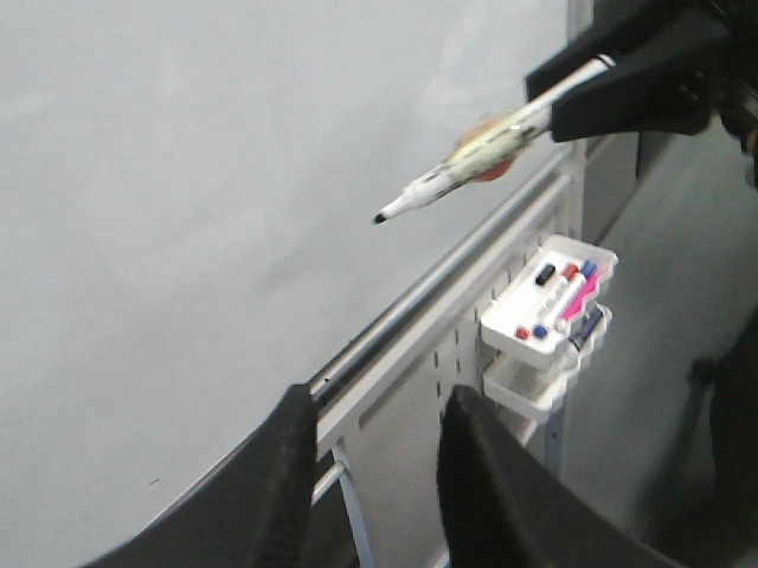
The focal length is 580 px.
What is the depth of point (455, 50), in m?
0.462
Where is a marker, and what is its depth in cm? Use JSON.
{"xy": [506, 136], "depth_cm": 26.4}
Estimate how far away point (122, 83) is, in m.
0.261
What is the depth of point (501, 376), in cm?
69.1
